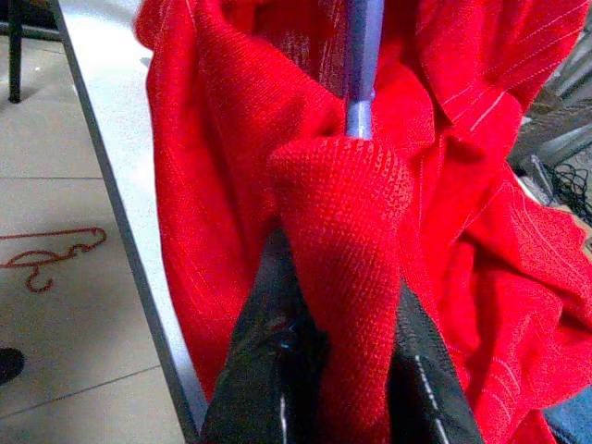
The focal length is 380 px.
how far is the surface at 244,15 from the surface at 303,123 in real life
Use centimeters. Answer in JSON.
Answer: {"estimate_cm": 5.6}
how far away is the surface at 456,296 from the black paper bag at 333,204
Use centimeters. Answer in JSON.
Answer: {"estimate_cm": null}
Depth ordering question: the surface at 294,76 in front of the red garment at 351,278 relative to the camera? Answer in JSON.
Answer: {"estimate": false}
